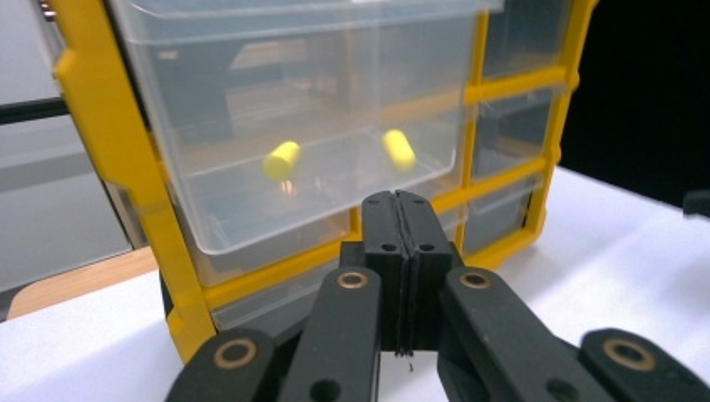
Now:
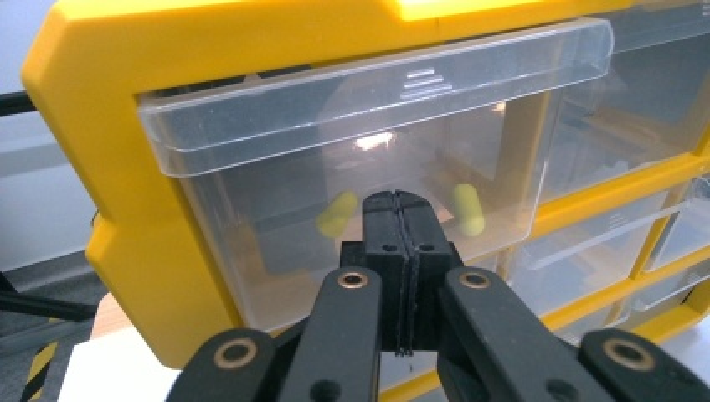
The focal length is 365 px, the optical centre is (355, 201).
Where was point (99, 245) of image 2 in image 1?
[65, 64]
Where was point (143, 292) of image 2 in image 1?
[91, 104]
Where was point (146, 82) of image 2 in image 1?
out of view
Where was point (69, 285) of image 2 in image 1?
out of view
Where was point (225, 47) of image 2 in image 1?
out of view
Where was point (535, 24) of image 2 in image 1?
out of view
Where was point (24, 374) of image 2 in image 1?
out of view
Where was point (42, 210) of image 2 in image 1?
out of view
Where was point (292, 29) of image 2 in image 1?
out of view
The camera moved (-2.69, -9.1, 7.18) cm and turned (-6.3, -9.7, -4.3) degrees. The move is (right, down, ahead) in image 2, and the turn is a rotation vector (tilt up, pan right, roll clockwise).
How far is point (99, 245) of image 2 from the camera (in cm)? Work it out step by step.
Same point in image 1: (65, 64)
Lens distortion: small
Corrected for the turn = (65, 64) rotated by (6.3, 9.7, 4.3) degrees = (155, 16)
Shift in y = 16 - 245 = -229 px
Pixels from centre = 16 - 201 = -185 px
Depth = (focal length × move down - pixels from centre × move ahead) / shift = (365 × (-9.1) - (-185) × 7.18) / (-229) = (-3321.5 - (-1328.3)) / (-229) = -1993.2 / (-229) = 8.7 cm
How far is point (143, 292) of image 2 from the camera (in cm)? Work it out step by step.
Same point in image 1: (91, 104)
Lens distortion: small
Corrected for the turn = (91, 104) rotated by (6.3, 9.7, 4.3) degrees = (177, 55)
Shift in y = 55 - 292 = -237 px
Pixels from centre = 55 - 201 = -146 px
Depth = (focal length × move down - pixels from centre × move ahead) / shift = (365 × (-9.1) - (-146) × 7.18) / (-237) = (-3321.5 - (-1048.28)) / (-237) = -2273.22 / (-237) = 9.6 cm
